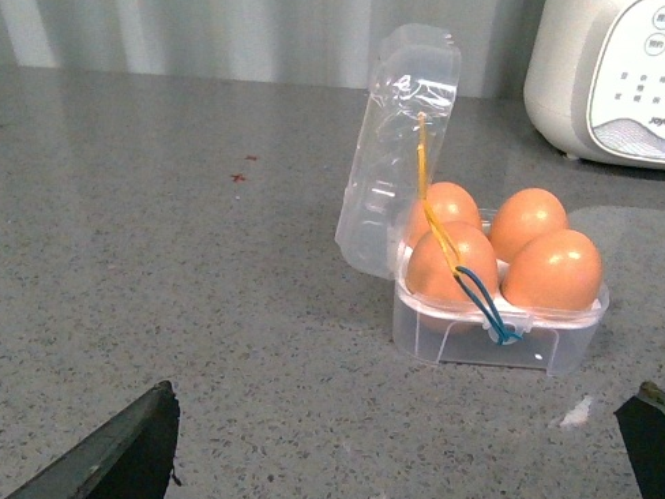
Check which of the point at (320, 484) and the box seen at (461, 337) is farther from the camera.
The farther one is the box seen at (461, 337).
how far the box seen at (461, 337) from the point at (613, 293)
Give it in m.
About 0.133 metres, straight-line.
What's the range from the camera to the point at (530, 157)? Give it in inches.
Roughly 20.7 inches from the viewpoint.
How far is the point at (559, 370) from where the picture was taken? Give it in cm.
Roughly 24.9 centimetres.
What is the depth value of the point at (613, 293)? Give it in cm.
Approximately 31.7 centimetres.
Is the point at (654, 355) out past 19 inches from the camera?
No.
